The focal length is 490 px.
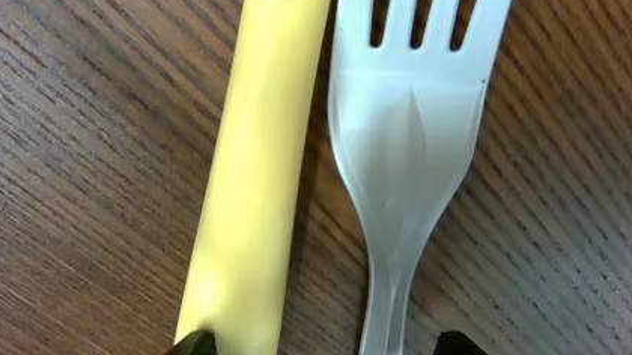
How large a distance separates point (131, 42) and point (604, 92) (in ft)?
0.274

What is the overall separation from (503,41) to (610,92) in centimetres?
2.2

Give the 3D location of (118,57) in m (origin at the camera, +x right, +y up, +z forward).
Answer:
(-0.035, 0.021, 0.087)

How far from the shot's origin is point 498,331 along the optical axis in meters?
0.106

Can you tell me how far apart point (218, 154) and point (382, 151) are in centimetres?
2.9

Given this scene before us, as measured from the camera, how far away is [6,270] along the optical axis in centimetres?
10.7

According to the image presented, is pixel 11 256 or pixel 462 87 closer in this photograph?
pixel 462 87

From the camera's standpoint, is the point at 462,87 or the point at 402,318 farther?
the point at 402,318

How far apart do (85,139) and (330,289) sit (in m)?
0.057

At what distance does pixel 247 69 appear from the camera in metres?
0.081

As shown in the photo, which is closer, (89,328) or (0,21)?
(0,21)

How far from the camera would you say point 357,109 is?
0.084m

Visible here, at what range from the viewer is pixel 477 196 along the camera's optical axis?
0.306 feet

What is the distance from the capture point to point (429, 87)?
83mm

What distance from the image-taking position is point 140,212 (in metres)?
0.099

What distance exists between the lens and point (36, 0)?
8.4 centimetres

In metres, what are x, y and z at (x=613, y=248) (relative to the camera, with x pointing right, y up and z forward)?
(0.060, -0.014, 0.096)

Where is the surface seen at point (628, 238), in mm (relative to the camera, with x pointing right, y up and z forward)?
(63, -12, 95)

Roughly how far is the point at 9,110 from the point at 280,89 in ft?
0.170

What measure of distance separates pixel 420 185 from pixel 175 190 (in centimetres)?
4.7

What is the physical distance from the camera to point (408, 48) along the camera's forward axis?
0.081 meters
